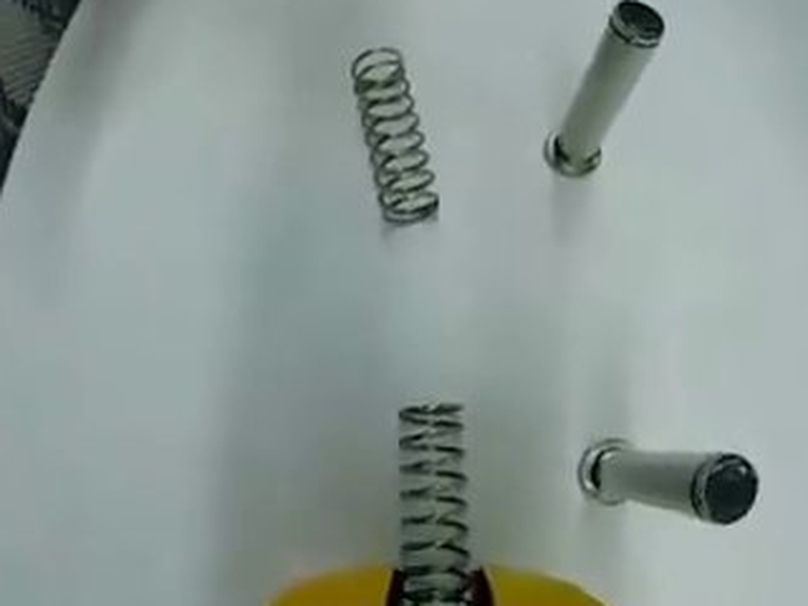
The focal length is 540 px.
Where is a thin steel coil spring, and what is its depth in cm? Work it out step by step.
Location: (430, 486)
Endpoints: (399, 515), (465, 511)
Size in the image = √((465 - 399)² + (515 - 511)²) = 66 px
Real size ≈ 1.6 cm
Distance from the camera = focal length × real size / size in the image = 540 × 1.6 / 66 = 13.1 cm
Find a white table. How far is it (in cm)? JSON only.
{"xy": [175, 377], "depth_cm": 13.2}
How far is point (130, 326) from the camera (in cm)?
13.4
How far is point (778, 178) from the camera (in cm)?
14.5
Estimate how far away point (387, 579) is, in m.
0.103
